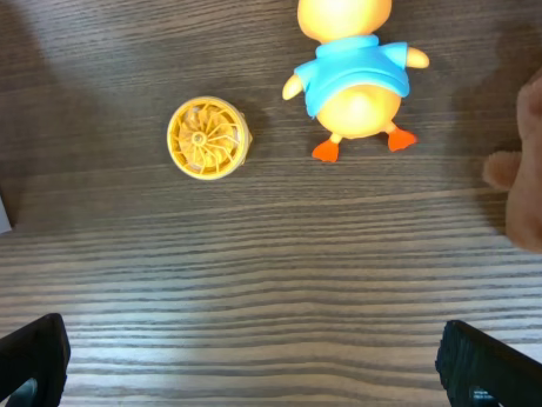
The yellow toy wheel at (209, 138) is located 6.3 inches from the end effector's fingertips.
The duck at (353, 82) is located 5.6 inches from the end effector's fingertips.
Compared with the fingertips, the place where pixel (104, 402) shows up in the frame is lower.
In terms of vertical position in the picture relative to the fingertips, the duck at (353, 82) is further up.
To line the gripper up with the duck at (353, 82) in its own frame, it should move 1.8 inches right and 1.7 inches up.
